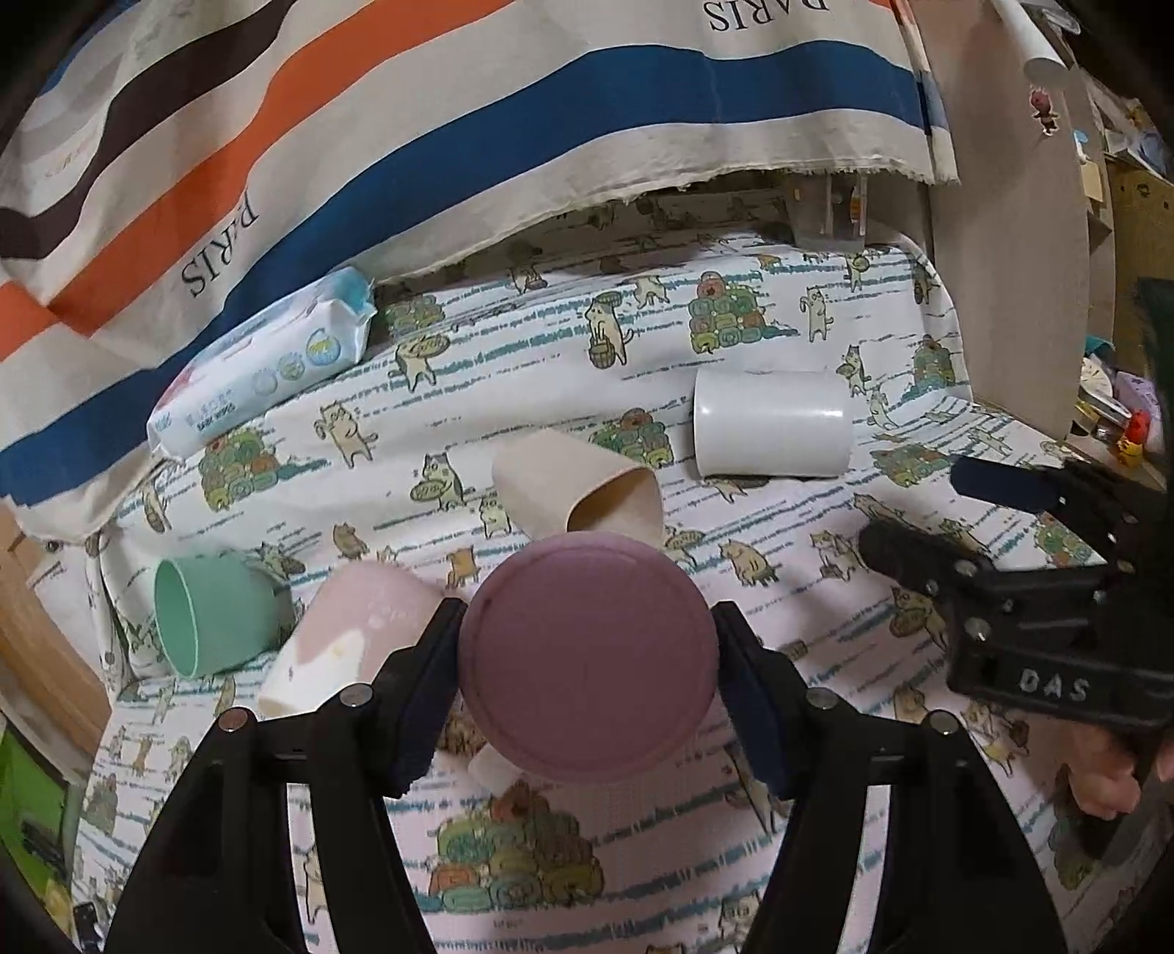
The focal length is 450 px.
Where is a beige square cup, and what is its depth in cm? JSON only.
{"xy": [556, 481], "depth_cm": 25.6}
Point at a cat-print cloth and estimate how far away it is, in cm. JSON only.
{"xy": [585, 329], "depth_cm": 29.6}
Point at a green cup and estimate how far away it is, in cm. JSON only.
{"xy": [213, 604], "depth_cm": 22.6}
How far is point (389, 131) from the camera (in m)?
0.23
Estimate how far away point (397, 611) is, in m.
0.18
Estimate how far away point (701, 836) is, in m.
0.13
